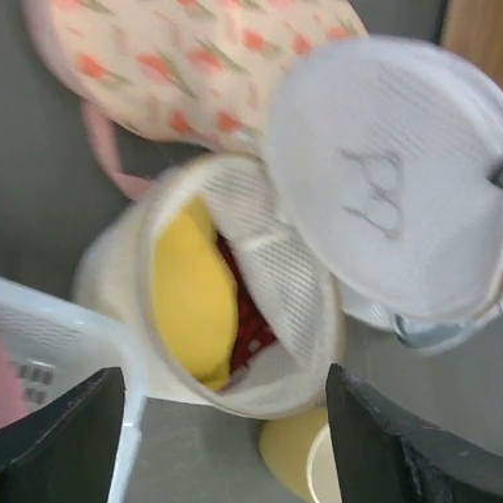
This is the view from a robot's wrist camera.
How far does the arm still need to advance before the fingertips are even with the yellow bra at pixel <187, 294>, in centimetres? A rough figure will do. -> 15 cm.
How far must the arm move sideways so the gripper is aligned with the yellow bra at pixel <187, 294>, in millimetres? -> Left: 24 mm.
